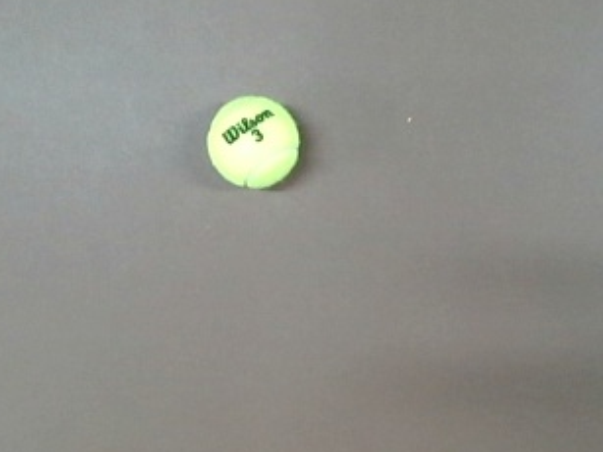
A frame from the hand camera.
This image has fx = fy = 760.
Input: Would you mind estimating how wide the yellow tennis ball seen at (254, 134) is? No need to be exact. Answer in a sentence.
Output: To fit around the yellow tennis ball seen at (254, 134), the fingers should spread 7 cm.
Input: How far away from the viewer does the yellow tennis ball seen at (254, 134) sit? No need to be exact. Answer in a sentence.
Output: The yellow tennis ball seen at (254, 134) appears at a camera distance of 55 cm.
